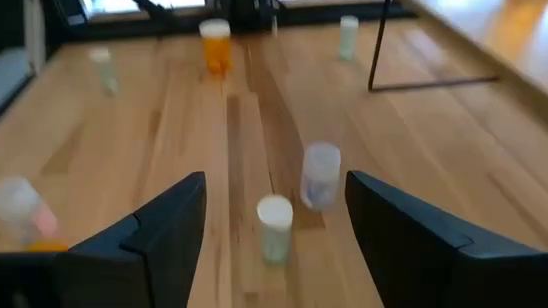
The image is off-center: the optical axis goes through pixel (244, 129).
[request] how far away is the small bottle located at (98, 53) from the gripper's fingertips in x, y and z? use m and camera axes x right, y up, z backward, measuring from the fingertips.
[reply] [-0.227, 0.126, -0.346]
